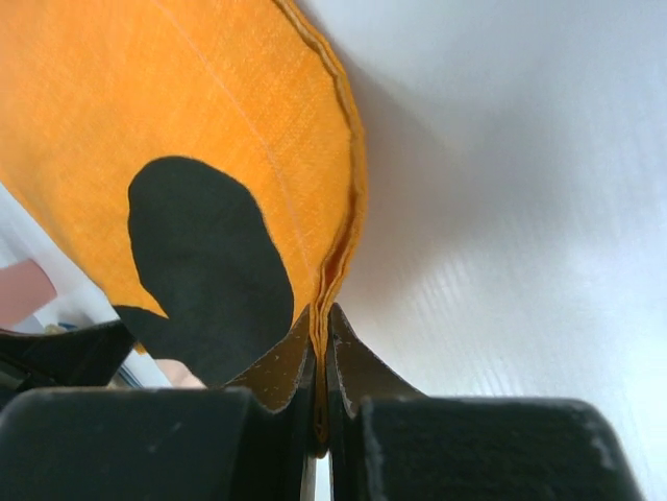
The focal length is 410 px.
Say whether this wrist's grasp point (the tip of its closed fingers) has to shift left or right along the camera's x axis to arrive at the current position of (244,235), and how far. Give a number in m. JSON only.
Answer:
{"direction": "left", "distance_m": 0.040}

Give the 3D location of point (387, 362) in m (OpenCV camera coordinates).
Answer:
(0.027, 0.055, 0.208)

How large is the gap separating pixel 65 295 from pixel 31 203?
23.7 centimetres

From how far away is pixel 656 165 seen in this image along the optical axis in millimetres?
106

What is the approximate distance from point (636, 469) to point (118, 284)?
31.1 centimetres

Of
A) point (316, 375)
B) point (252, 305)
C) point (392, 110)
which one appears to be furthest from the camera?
point (252, 305)

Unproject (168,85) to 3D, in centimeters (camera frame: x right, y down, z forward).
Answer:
(-7.6, -7.8, 18.7)

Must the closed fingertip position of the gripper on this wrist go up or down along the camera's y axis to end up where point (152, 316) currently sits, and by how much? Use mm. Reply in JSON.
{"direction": "down", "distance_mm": 24}

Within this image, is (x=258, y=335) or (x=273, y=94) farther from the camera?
(x=258, y=335)

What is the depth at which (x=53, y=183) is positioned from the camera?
0.28 metres

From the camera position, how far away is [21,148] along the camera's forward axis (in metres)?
0.29

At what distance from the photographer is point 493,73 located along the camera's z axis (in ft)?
0.38

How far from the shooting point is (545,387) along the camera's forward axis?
0.526 feet

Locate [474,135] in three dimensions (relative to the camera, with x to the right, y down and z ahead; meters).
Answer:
(0.045, -0.037, 0.128)

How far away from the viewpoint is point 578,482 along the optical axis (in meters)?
0.03

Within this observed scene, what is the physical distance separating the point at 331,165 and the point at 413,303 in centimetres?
6.9

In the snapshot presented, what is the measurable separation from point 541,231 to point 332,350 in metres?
0.08

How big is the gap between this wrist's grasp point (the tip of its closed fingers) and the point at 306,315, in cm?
2.2

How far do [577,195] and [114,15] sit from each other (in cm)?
20.7

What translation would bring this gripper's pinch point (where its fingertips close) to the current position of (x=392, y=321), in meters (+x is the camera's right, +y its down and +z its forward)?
(0.031, 0.012, 0.043)

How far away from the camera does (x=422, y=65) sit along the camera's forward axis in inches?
4.99

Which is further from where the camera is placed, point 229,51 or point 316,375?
point 229,51

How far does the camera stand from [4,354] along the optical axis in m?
0.29

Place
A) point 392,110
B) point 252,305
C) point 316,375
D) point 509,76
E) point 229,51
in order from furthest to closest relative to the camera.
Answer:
point 252,305
point 229,51
point 392,110
point 509,76
point 316,375

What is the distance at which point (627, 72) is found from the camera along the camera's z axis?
0.10 m

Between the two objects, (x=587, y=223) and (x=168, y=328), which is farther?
(x=168, y=328)

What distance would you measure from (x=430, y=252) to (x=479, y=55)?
7.1 cm
